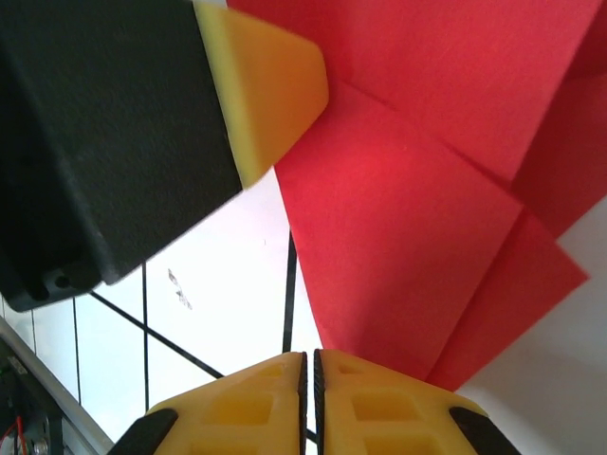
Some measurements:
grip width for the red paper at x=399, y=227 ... 6.4 centimeters
